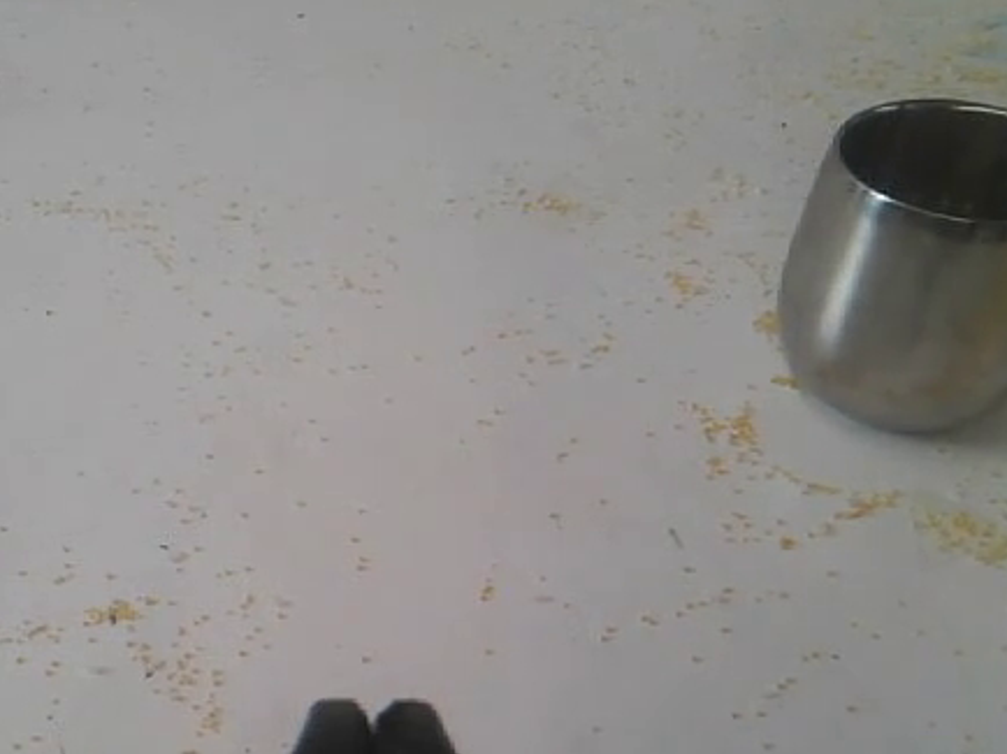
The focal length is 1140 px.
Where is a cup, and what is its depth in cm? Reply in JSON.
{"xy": [943, 235], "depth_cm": 29.1}
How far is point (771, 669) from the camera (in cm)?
28.1
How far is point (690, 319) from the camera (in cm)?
39.0
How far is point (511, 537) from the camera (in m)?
0.319
